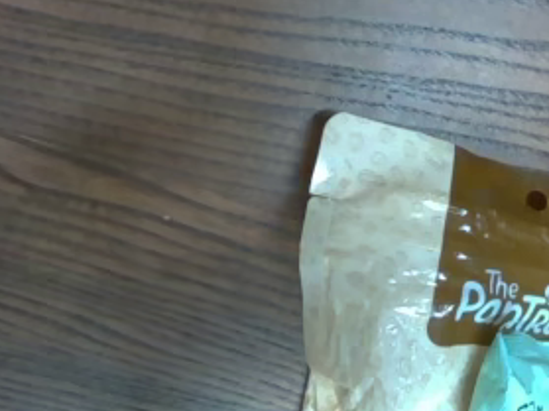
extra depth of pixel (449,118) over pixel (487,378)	3.0 cm
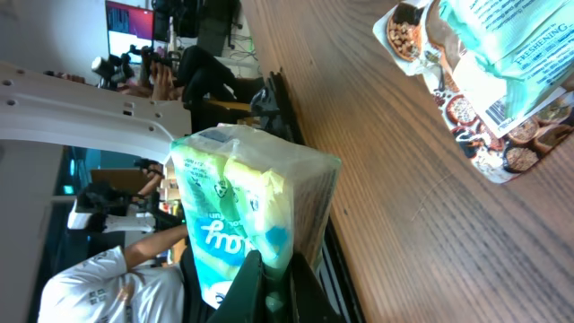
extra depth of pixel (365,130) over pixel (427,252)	7.6 cm
